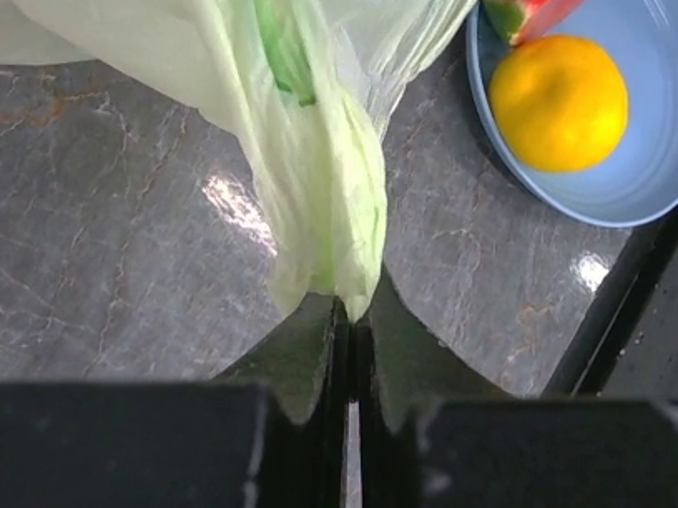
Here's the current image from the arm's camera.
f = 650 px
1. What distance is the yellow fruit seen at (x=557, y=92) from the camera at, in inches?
It's roughly 13.1 inches from the lens.
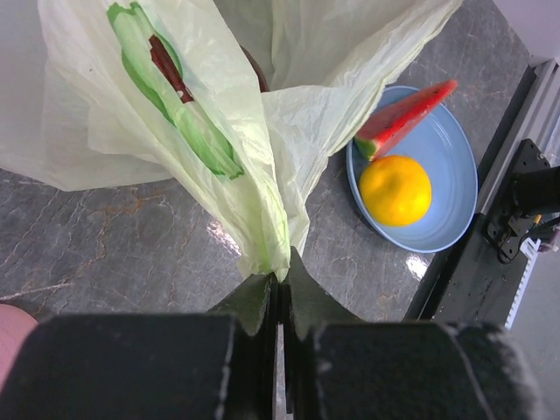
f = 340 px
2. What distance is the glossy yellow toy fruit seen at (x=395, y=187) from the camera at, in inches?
It's roughly 13.3 inches from the lens.
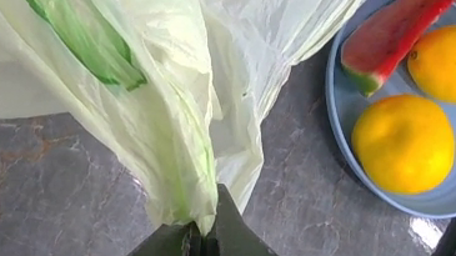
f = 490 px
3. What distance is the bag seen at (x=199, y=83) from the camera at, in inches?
It's roughly 5.7 inches from the lens.
